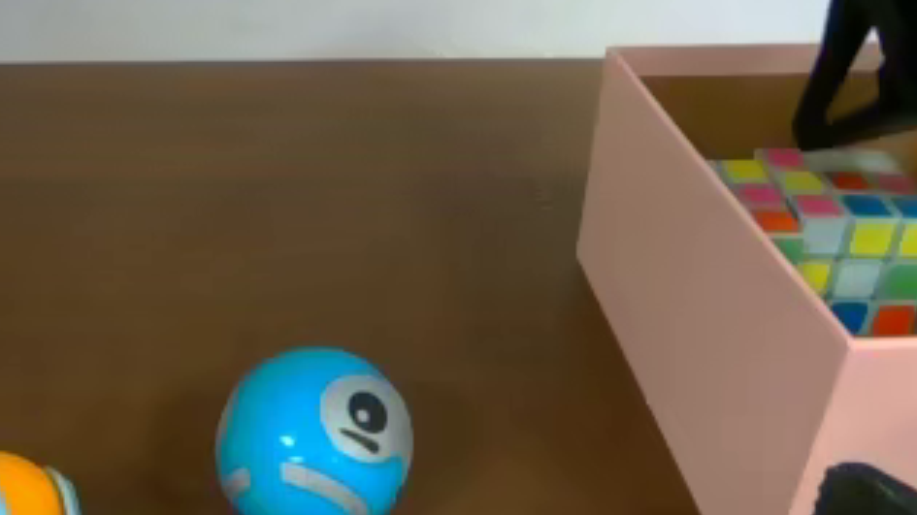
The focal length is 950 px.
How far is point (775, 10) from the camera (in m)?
0.620
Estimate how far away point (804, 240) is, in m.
0.338
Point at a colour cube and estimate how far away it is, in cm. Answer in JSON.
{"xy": [848, 216], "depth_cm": 33.8}
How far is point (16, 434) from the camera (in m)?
0.330
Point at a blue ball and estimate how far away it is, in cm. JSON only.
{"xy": [312, 426], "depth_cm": 26.1}
